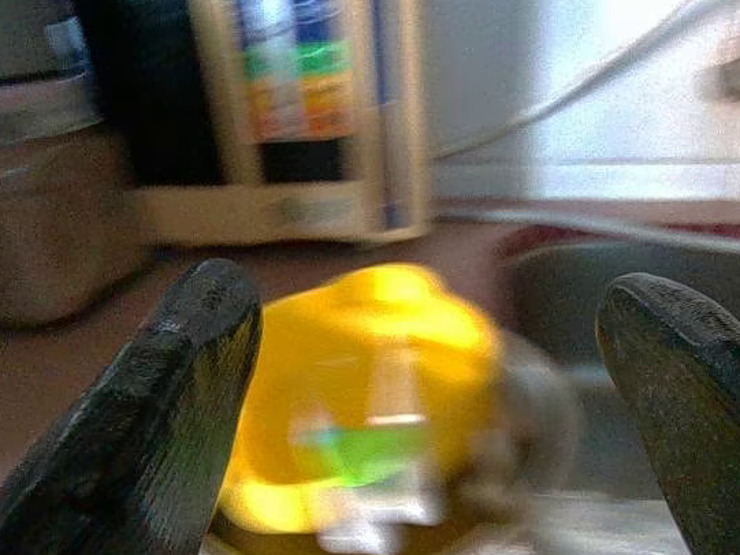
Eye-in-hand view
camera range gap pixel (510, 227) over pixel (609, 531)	320 millimeters.
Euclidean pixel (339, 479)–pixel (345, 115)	276 millimeters.
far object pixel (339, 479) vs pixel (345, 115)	Pixel (345, 115).
